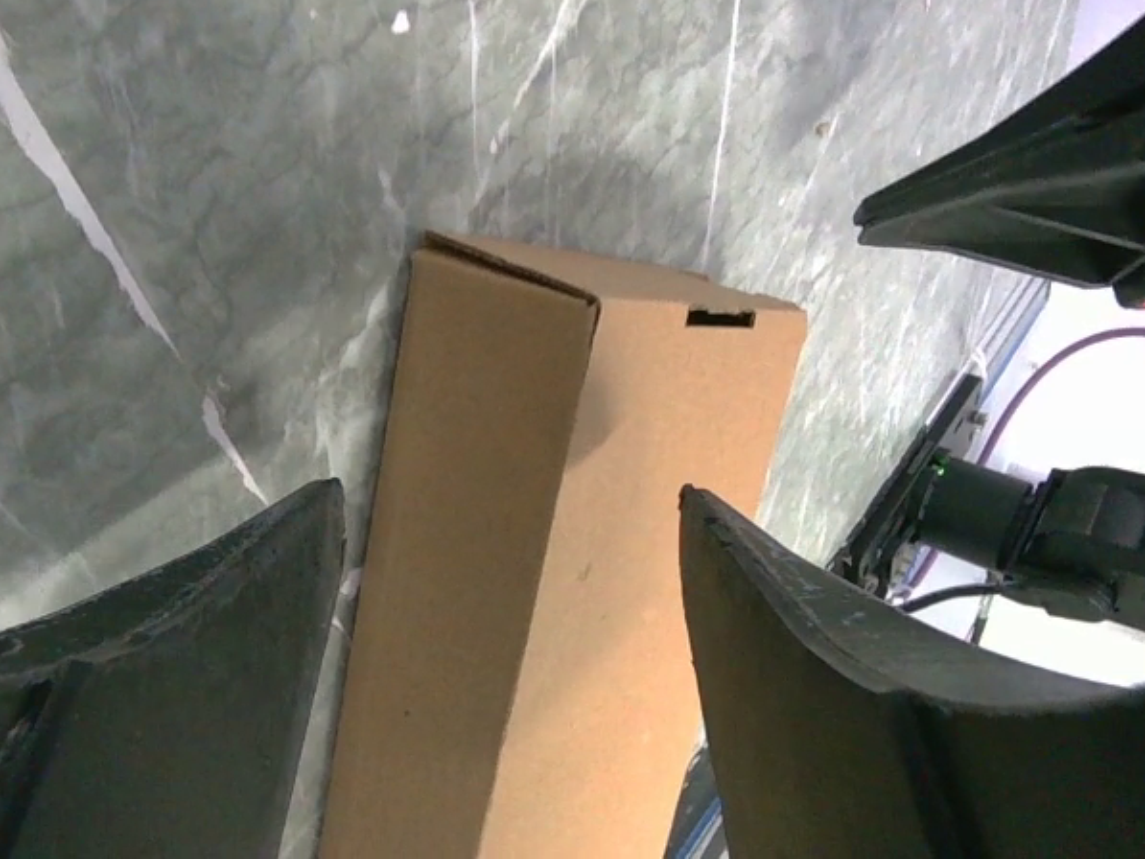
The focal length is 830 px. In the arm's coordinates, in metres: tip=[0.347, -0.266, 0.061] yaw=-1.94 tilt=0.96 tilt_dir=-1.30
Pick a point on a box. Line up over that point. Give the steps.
Box: at (593, 380)
Spot straight below the gripper: (345, 428)
Offset right in the image ≈ 0.017 m
Offset up in the image ≈ 0.019 m
Image right, in the arm's axes = (cos(yaw), sin(yaw)) = (cos(-1.94), sin(-1.94)) = (-0.361, -0.933)
Image up, in the arm's axes = (-sin(yaw), cos(yaw)) = (0.933, -0.361)
Move = offset right × image right + offset up × image up = 0.017 × (-0.361, -0.933) + 0.019 × (0.933, -0.361) = (0.012, -0.023) m
Goal = tip + move = (0.347, -0.266) + (0.012, -0.023) = (0.359, -0.289) m
Distance to move = √(0.012² + (-0.023)²) = 0.026 m
Lined up already (within 0.02 m)? 0.026 ≥ 0.02, so no
